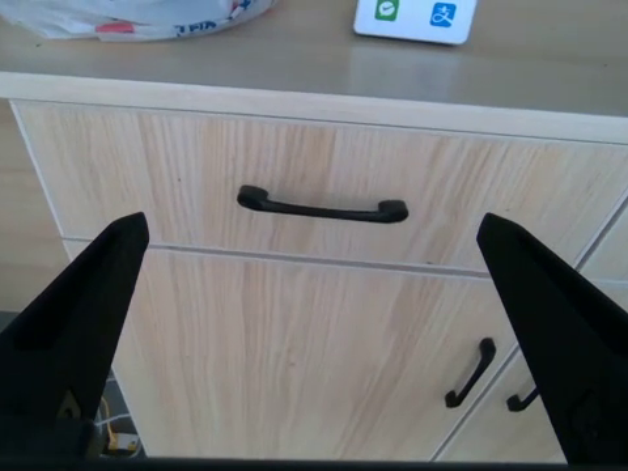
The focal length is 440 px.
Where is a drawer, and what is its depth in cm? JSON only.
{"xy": [130, 161], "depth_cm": 32.5}
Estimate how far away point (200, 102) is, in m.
0.29
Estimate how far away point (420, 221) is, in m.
0.34
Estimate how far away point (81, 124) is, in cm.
30.7
